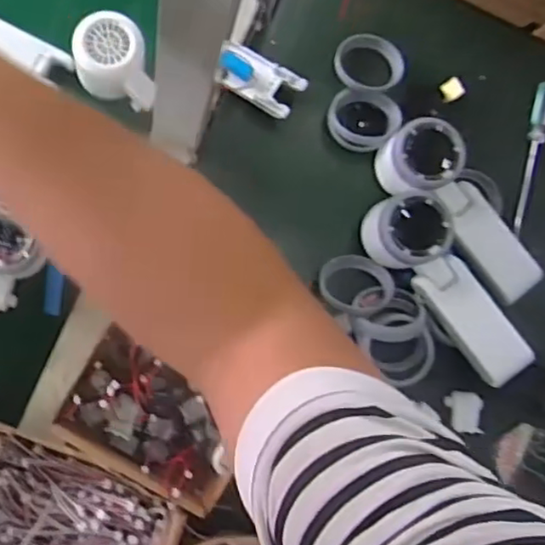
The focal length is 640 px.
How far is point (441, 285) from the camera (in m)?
0.49
